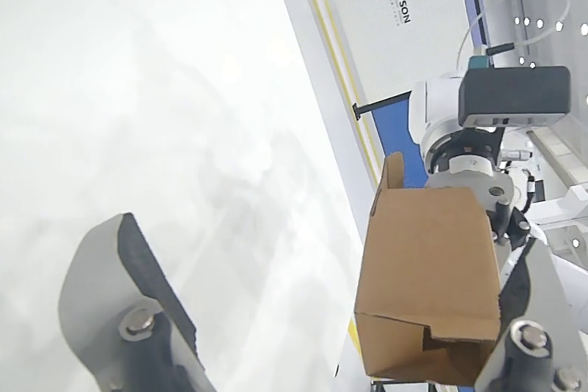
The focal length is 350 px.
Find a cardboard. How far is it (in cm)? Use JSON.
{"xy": [429, 275], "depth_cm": 19.4}
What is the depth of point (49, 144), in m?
0.21
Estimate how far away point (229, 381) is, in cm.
33.4
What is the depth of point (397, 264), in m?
0.20
